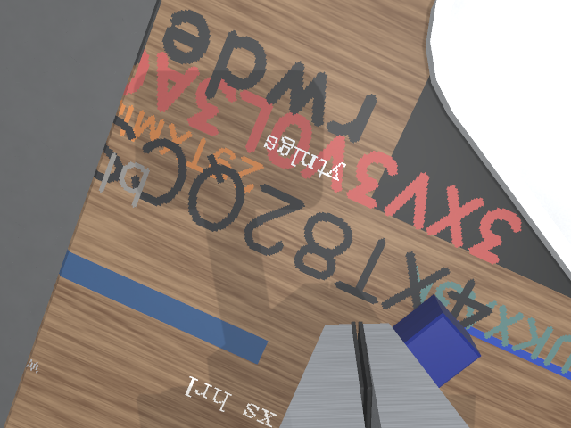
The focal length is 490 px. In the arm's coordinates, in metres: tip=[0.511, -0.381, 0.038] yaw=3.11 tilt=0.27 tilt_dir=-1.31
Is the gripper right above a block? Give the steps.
Block: at (437, 341)
Where the gripper would land: (355, 280)
Offset right in the picture: about 0.033 m
Offset up in the picture: about -0.018 m
Picture right, in the arm's axes = (cos(yaw), sin(yaw)) = (cos(3.11), sin(3.11)) = (-1.000, 0.032)
Picture up, in the arm's axes = (-sin(yaw), cos(yaw)) = (-0.032, -1.000)
Move = offset right * picture right + offset up * picture up = 0.033 * (-1.000, 0.032) + (-0.018) * (-0.032, -1.000) = (-0.032, 0.019) m
Goal = tip + move = (0.511, -0.381) + (-0.032, 0.019) = (0.479, -0.362) m
Length of the move = sqrt((-0.032)^2 + 0.019^2) = 0.037 m
Lined up (within 0.02 m)? 0.037 >= 0.02, so no
